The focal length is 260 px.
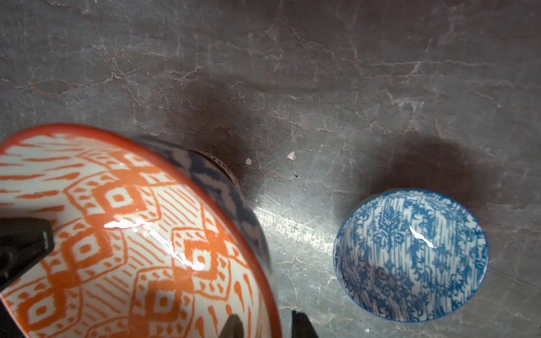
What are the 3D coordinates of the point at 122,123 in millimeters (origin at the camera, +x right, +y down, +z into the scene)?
(-179, -50, 305)

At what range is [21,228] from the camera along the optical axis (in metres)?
0.091

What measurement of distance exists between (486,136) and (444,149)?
0.034 m

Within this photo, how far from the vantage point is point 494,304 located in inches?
10.43

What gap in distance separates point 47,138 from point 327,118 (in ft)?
0.736

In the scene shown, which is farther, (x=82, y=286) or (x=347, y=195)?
(x=347, y=195)

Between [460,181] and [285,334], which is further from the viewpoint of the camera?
[285,334]

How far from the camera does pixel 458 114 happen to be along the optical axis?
0.237 meters

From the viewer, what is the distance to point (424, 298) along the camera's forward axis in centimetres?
23.4

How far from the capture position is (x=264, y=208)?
0.292 metres

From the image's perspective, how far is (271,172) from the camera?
28.2 centimetres

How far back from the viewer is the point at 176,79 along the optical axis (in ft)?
0.917

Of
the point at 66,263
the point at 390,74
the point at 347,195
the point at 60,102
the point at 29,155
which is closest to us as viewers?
the point at 29,155

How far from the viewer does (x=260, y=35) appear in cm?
25.5

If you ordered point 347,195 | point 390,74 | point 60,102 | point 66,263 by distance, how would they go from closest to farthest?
point 66,263 < point 390,74 < point 347,195 < point 60,102

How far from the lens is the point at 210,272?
12.6 centimetres

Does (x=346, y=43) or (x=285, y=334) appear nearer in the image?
(x=346, y=43)

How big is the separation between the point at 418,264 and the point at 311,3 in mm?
253

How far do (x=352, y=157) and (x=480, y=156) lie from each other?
0.364ft

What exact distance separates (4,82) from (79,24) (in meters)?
0.144

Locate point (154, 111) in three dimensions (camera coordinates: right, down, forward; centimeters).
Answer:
(-13.4, -6.1, 29.3)

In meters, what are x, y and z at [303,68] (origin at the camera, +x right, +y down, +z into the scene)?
(0.032, -0.090, 0.253)

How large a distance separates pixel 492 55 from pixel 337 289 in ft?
0.835
